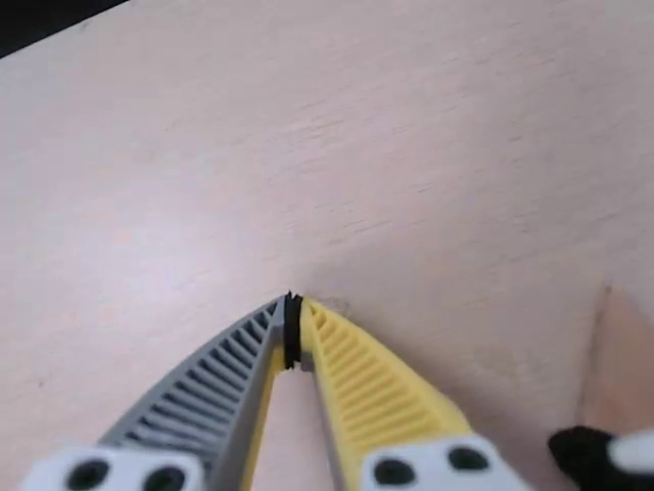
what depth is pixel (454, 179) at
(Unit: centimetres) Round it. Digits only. 14
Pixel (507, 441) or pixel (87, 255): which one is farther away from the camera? pixel (87, 255)
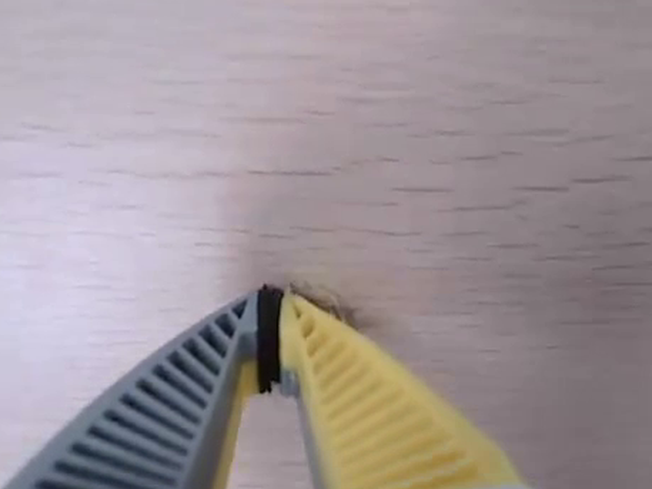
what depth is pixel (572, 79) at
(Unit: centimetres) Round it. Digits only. 10
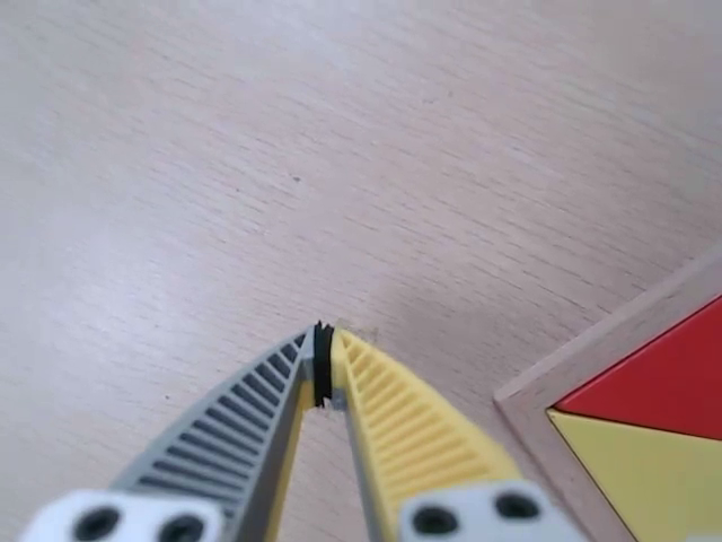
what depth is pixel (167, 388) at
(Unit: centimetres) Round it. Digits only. 16
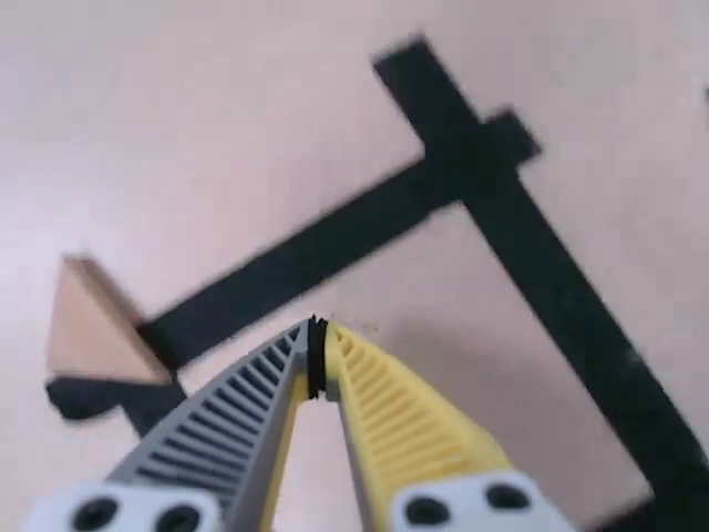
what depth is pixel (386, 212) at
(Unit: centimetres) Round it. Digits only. 14
